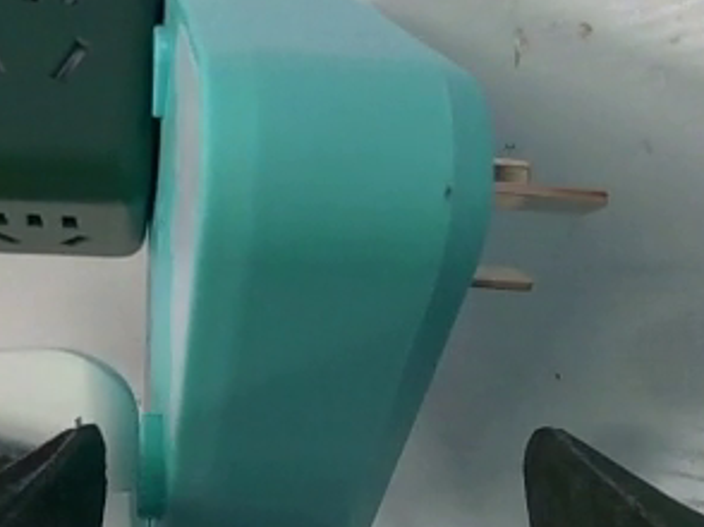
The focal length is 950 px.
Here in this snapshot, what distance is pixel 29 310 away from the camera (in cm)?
35.0

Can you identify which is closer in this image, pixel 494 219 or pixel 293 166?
pixel 293 166

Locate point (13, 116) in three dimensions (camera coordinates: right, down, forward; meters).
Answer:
(-0.055, -0.024, 0.152)

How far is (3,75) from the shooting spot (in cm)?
15.3

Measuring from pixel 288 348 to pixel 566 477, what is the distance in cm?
4.4

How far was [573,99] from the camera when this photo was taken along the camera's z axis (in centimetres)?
18.8

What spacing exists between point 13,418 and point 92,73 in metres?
0.059

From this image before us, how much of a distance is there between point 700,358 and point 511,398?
0.141 ft

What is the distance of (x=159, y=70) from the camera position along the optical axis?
155mm

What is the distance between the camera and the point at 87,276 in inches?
12.59

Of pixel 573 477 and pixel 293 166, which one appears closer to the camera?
pixel 293 166

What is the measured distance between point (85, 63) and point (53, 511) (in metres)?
0.075

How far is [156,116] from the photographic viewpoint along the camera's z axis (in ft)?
0.516

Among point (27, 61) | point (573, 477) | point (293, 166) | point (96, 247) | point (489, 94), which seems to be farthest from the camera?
point (489, 94)

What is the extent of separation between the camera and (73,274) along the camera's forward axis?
326 mm

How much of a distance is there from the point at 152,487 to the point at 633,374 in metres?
0.096

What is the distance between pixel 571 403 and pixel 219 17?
0.362ft

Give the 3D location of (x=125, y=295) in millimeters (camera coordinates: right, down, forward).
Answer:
(-73, 11, 303)

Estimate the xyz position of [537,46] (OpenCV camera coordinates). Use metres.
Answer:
(0.037, -0.043, 0.194)

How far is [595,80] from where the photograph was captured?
185mm

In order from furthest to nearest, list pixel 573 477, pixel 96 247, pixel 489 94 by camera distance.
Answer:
pixel 489 94 → pixel 96 247 → pixel 573 477

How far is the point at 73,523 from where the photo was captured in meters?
0.126

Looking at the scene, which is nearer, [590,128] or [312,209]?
[312,209]
